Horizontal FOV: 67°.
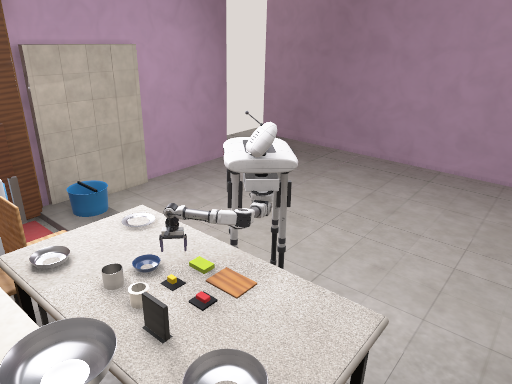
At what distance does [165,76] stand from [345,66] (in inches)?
124.08

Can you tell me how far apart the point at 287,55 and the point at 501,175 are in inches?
163.13

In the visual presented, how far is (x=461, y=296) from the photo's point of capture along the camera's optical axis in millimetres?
3186

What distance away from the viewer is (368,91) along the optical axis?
651.6 centimetres

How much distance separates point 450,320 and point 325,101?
4926 millimetres

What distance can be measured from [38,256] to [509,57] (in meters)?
5.911

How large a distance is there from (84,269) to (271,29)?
646.9cm

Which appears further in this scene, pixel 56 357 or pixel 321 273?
pixel 321 273

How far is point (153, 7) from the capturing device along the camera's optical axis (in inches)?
191.28

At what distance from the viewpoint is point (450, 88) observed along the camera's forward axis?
5.722 meters

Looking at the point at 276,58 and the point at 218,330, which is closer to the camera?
the point at 218,330

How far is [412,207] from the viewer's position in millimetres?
4823

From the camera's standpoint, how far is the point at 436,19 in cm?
558.5

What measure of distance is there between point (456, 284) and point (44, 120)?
434.4cm

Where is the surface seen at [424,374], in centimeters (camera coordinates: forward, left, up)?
(244.0, -106.3, -115.2)

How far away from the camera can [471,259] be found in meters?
3.724

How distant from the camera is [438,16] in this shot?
5.559 metres

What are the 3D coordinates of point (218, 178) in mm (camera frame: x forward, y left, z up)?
(5600, 543, 196)

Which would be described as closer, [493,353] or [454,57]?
[493,353]

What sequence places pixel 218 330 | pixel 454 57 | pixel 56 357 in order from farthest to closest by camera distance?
1. pixel 454 57
2. pixel 218 330
3. pixel 56 357

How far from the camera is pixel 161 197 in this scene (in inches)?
193.39

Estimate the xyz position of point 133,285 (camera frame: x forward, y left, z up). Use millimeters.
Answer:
(1832, 580, -443)

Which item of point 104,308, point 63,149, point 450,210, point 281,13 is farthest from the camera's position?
point 281,13
